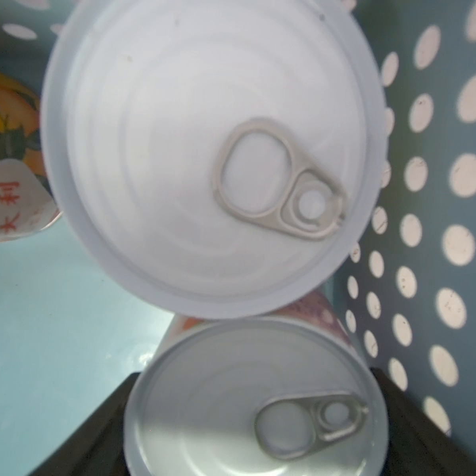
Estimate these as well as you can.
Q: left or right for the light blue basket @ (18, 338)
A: Left
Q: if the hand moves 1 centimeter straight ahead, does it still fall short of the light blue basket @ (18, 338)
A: Yep
